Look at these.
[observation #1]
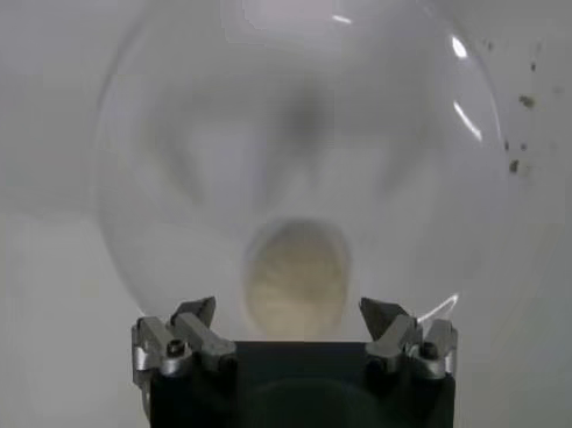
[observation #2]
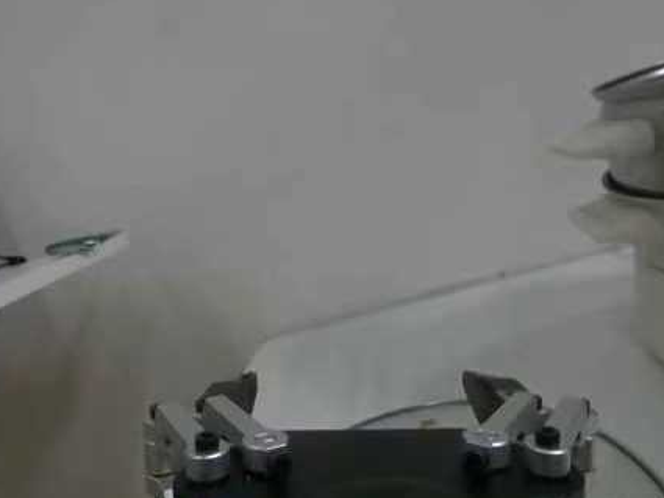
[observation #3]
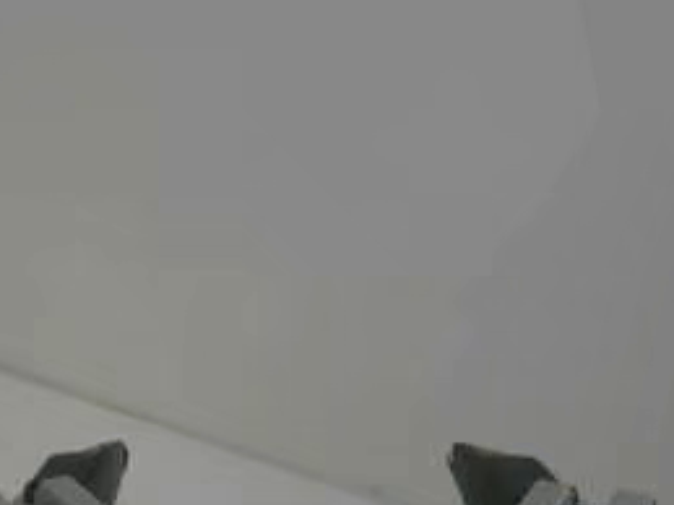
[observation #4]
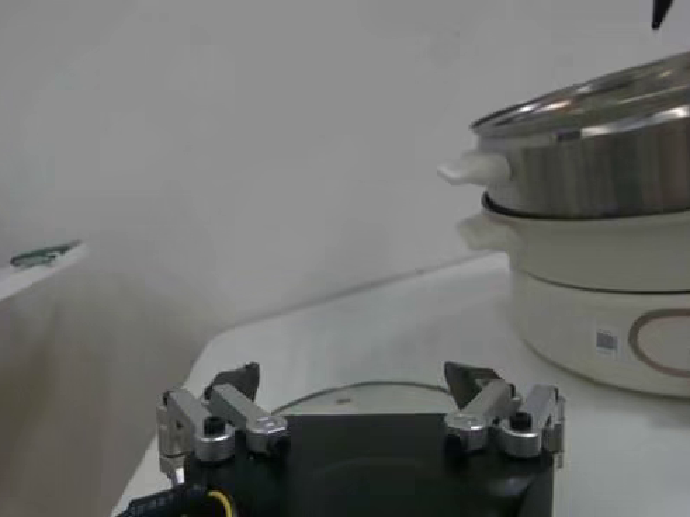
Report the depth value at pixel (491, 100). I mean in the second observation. 25.3 inches
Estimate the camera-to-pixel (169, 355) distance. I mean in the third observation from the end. 30.9 inches
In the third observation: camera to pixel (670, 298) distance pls 18.7 inches
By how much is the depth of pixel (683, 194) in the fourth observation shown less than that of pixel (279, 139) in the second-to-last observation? 8.3 inches
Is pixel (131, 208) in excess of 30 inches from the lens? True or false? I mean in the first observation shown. false
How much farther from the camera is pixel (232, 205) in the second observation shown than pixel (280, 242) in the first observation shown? 15.9 inches
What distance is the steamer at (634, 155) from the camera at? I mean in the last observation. 11.3 inches
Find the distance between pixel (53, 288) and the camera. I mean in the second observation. 30.8 inches
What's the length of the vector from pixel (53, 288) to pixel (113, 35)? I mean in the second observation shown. 15.1 inches
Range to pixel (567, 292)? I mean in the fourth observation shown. 14.3 inches
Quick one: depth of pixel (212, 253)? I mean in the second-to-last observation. 20.1 inches
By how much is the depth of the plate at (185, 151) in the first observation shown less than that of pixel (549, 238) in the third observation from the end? 15.2 inches
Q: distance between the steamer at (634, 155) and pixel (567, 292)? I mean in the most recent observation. 4.6 inches
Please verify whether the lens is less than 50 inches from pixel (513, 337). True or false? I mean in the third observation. true
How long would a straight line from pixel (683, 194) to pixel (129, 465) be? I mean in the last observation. 36.8 inches
